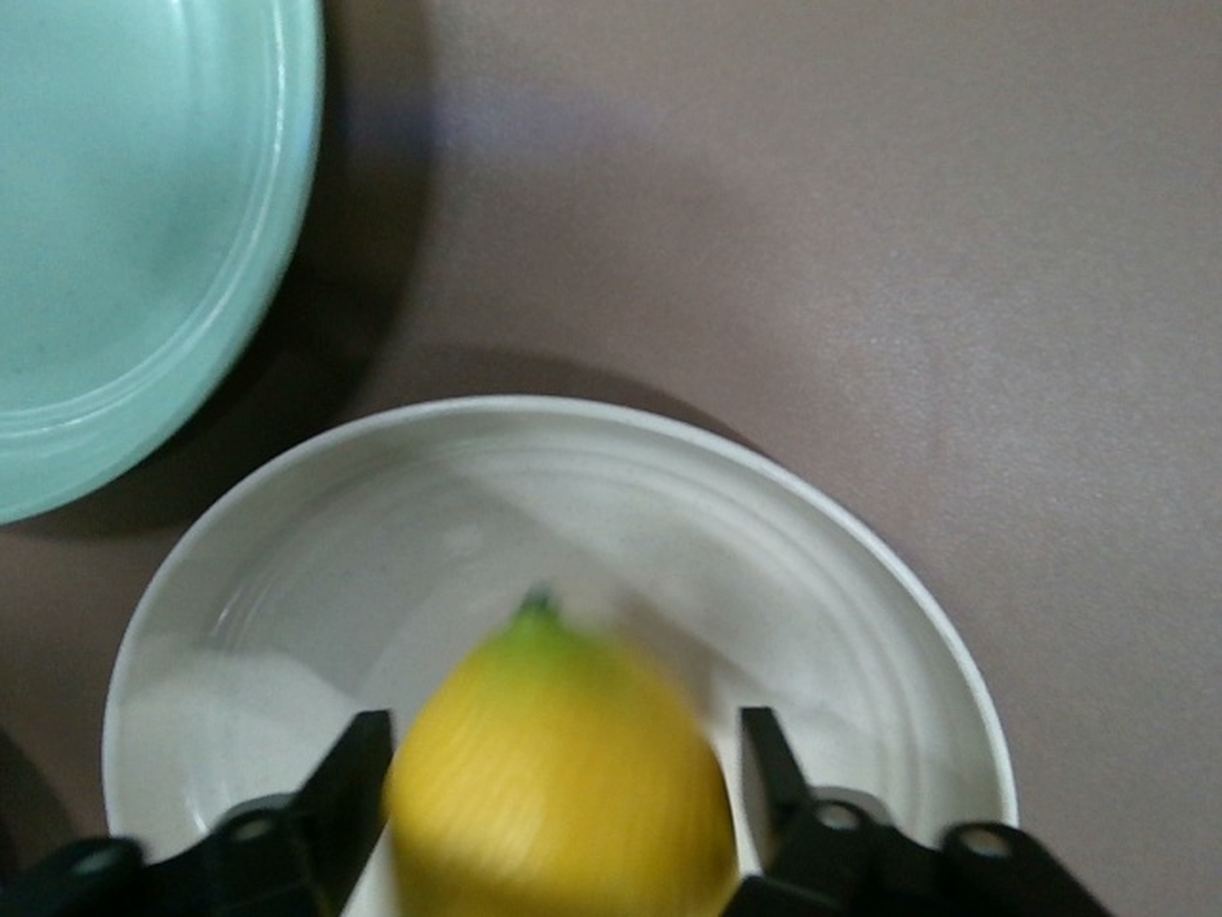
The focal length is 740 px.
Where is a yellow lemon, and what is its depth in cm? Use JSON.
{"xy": [566, 789], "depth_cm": 12.5}
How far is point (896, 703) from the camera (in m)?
0.16
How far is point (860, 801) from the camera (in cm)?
13.7
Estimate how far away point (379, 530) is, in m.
0.17
